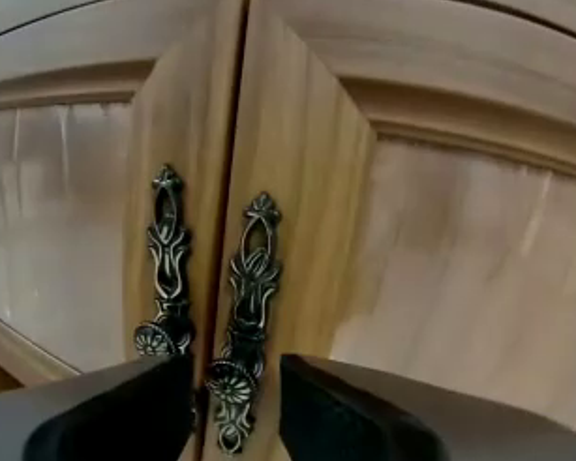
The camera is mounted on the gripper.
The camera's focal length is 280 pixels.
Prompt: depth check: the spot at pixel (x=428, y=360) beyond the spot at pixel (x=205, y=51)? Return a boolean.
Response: true

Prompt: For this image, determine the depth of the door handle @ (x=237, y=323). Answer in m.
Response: about 0.114m

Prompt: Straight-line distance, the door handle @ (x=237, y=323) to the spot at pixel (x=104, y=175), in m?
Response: about 0.098m

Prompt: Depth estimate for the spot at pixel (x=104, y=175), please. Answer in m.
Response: about 0.121m

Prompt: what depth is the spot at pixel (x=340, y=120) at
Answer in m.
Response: about 0.096m

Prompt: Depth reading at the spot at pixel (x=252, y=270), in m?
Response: about 0.109m

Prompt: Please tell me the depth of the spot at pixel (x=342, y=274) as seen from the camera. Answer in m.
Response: about 0.110m

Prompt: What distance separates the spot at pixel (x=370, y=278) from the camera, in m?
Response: about 0.113m

